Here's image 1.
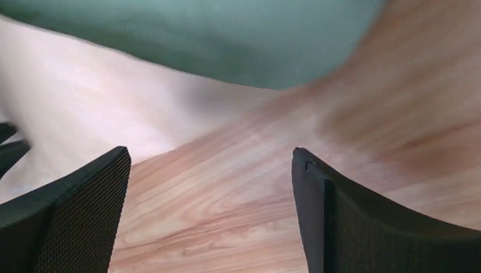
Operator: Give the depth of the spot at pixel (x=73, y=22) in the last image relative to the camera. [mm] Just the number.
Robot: 211
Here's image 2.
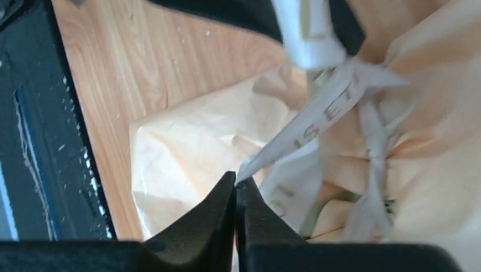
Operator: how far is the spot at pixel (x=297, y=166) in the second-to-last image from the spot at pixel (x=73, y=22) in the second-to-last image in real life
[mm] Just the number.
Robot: 164
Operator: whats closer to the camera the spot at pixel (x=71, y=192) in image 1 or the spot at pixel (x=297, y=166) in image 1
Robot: spot at pixel (x=71, y=192) in image 1
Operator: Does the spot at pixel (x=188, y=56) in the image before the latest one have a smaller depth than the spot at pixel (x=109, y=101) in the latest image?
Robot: Yes.
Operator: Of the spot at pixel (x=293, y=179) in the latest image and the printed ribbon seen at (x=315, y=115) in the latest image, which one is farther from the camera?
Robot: spot at pixel (x=293, y=179) in the latest image
